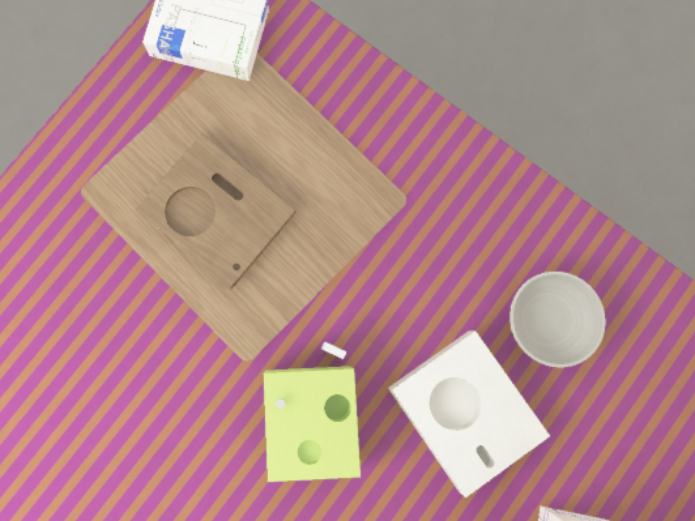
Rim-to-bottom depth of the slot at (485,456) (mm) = 15
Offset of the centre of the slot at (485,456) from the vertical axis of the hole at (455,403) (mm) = 57
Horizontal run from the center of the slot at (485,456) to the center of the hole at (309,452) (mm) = 172
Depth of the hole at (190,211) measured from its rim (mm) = 9
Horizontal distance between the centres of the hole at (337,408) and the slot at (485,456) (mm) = 153
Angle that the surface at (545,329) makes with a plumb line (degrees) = 90
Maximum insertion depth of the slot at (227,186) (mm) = 12
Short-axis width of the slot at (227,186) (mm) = 11
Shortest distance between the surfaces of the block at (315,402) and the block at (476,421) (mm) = 39
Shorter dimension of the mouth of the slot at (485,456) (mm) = 10
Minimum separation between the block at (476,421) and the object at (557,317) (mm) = 27
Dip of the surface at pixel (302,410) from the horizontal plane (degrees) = 0
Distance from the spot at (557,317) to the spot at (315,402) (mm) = 272
